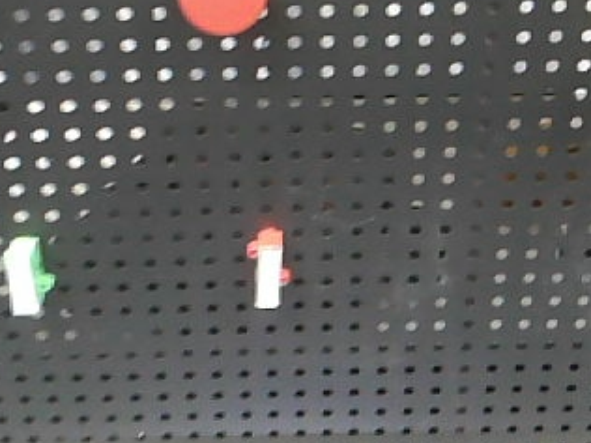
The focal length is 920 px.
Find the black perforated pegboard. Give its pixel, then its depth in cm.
(139, 83), 44.6 cm
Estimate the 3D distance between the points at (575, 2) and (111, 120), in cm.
23.1
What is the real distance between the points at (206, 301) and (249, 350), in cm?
4.2
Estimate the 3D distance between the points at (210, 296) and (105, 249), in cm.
6.2
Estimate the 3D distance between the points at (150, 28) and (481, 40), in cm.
15.8
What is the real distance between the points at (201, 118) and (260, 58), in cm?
4.4
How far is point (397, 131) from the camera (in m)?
0.46
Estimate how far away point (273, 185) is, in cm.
47.7
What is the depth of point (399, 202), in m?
0.48
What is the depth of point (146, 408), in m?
0.54
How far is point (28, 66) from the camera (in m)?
0.44
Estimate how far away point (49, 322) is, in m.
0.51
